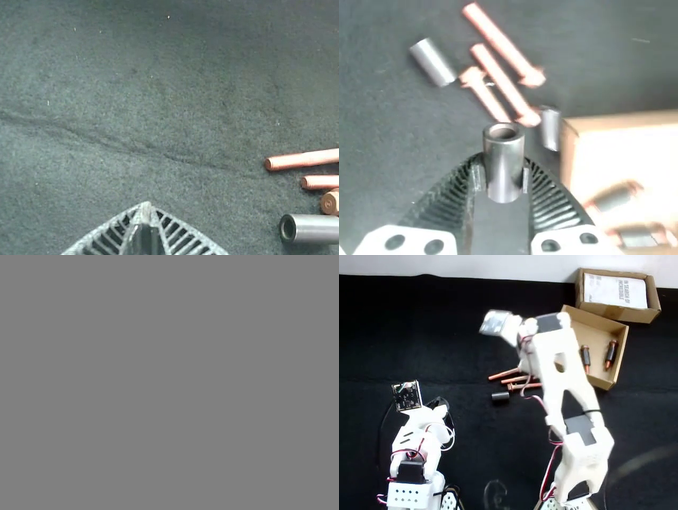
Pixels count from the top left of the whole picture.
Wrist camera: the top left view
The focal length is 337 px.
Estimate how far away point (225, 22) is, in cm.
27.2
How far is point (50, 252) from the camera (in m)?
0.163
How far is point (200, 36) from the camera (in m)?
0.257
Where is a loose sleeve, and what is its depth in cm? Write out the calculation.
Location: (311, 229)
Endpoints: (311, 244), (312, 214)
Size in pixels = √((312 − 311)² + (244 − 214)²) = 30 px
Physical size ≈ 1.6 cm
Distance from the camera = focal length × physical size ÷ size in pixels = 337 × 1.6 ÷ 30 = 18.0 cm
